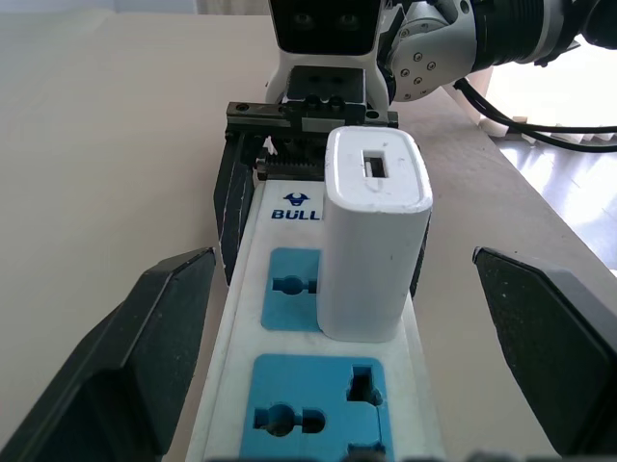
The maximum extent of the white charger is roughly 60 millimeters.
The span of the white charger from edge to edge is 23 millimeters.
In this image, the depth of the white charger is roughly 86 millimeters.
